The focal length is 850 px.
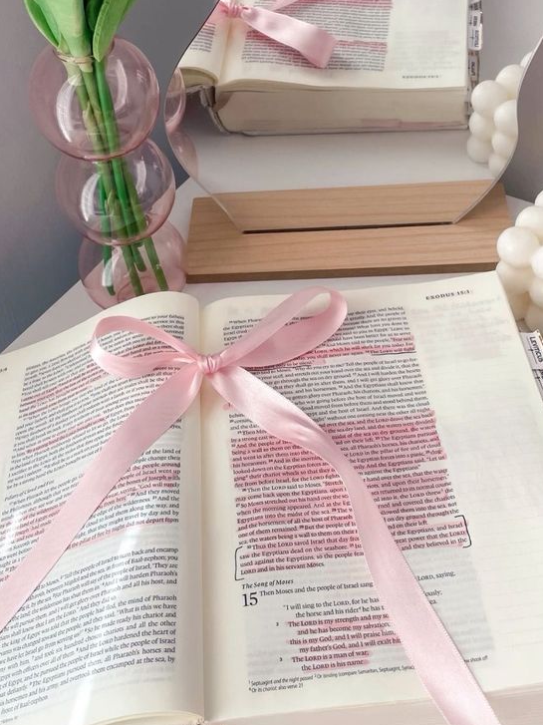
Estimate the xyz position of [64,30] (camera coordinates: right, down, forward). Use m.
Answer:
(-0.13, -0.20, 0.53)

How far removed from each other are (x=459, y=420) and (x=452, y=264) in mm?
221

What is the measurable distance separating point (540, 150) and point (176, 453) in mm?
475

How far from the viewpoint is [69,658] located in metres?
0.44

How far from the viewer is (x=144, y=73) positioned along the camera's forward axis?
2.01 ft

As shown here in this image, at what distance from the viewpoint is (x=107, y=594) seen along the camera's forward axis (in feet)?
1.50

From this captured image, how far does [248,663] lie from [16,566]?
16cm

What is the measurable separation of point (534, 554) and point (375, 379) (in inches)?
6.5

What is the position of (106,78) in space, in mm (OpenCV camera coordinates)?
(-112, -192, 584)

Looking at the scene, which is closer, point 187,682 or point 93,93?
point 187,682

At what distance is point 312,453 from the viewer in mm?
535

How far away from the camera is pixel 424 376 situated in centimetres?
58

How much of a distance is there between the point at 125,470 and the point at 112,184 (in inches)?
9.2

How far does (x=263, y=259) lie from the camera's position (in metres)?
0.76

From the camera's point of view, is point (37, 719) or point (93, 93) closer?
point (37, 719)

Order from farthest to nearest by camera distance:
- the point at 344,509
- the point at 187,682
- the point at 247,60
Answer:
the point at 247,60 > the point at 344,509 > the point at 187,682

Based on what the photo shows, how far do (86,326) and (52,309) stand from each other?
0.13 metres

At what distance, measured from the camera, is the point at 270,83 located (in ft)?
2.41

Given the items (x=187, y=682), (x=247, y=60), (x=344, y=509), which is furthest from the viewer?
(x=247, y=60)

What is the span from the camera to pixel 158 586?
458mm

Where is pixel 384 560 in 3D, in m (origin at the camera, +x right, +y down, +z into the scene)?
(0.06, 0.11, 0.47)

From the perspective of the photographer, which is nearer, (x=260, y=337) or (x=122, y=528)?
(x=122, y=528)

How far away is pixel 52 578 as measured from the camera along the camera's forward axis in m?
0.48
